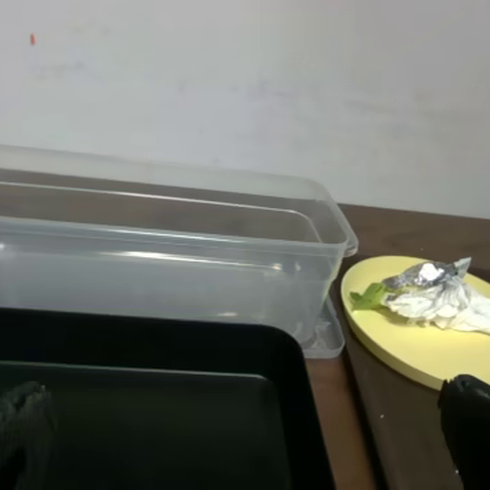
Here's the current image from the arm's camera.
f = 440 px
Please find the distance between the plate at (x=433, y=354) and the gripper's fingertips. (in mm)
Estimated at 327 mm.
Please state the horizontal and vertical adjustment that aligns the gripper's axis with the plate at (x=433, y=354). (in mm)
Move 161 mm right and 175 mm down.
